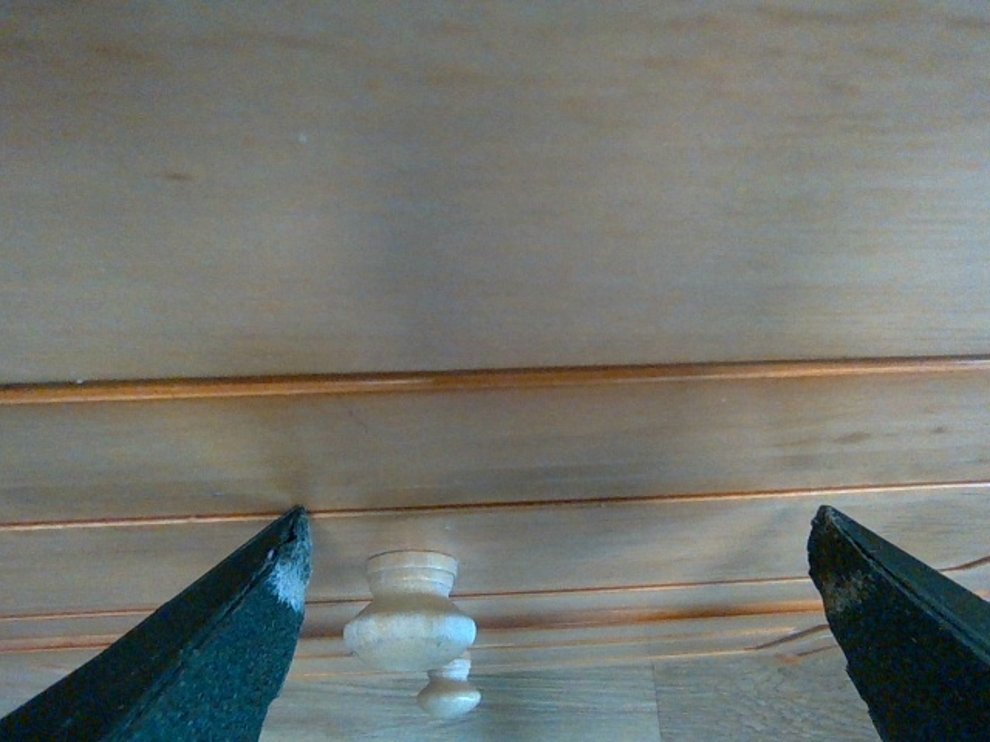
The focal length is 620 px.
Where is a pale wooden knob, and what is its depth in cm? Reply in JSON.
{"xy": [409, 626], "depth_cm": 11.3}
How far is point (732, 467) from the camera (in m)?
0.09
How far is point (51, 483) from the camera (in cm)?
8.5
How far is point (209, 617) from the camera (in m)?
0.07
